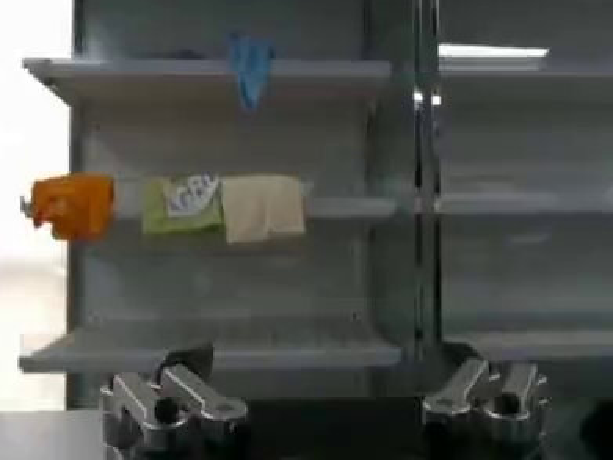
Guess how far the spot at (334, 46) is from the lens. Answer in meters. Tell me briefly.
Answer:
Approximately 1.64 m.
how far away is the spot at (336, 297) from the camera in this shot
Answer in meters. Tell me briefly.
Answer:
Estimated at 1.58 m.
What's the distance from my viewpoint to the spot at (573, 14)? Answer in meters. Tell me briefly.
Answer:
Approximately 1.67 m.
